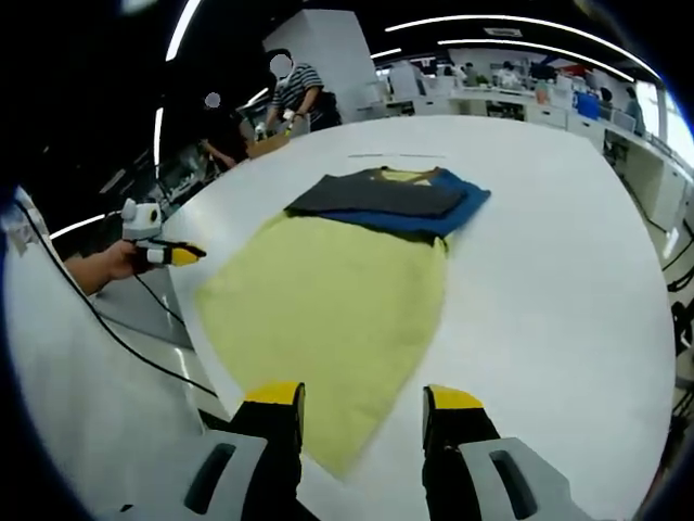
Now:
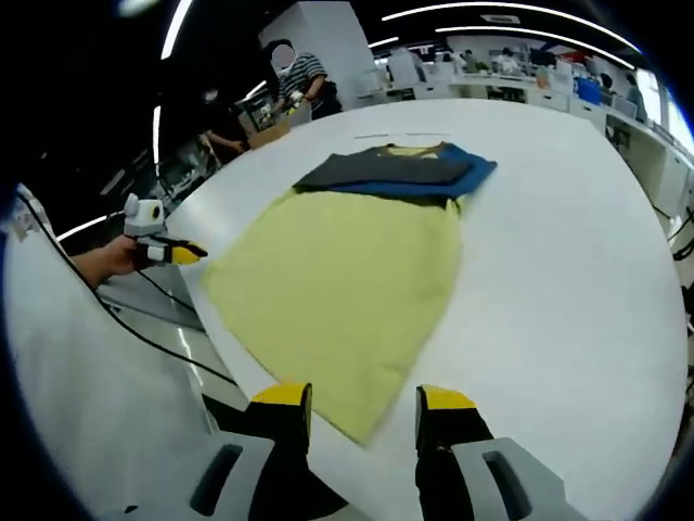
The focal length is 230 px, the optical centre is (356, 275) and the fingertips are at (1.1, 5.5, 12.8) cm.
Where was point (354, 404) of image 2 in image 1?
[333, 440]
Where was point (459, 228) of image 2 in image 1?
[446, 267]
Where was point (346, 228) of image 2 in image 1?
[333, 262]
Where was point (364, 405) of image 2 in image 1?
[343, 443]
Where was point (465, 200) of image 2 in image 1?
[454, 236]
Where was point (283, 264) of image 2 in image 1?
[273, 293]
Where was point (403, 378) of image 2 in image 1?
[381, 418]
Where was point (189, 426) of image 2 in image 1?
[184, 435]
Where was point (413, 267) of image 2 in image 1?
[396, 309]
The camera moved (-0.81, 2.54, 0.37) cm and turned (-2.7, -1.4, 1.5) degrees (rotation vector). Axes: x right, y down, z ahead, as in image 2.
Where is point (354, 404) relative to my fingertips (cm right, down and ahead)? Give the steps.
Same point in image 1: (333, 440)
Lens distortion: too large to triangulate
Depth by eye ~ 13.8 cm
Right of the camera ~ -0.2 cm
Down from the camera ~ 8.7 cm
Offset = (right, down, depth) - fingertips = (-0.2, 8.7, 13.8) - (1.1, 5.5, 12.8) = (-1.3, 3.2, 1.0) cm
If I closed now, would that point be between the fingertips? no
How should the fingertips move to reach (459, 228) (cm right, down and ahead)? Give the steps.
Same point in image 1: (446, 267)
Lens distortion: too large to triangulate
Depth by eye ~ 20.2 cm
Right of the camera ~ 9.8 cm
Down from the camera ~ -4.5 cm
Offset = (right, down, depth) - fingertips = (9.8, -4.5, 20.2) - (1.1, 5.5, 12.8) = (8.7, -10.0, 7.4) cm
If I closed now, would that point be between the fingertips? no
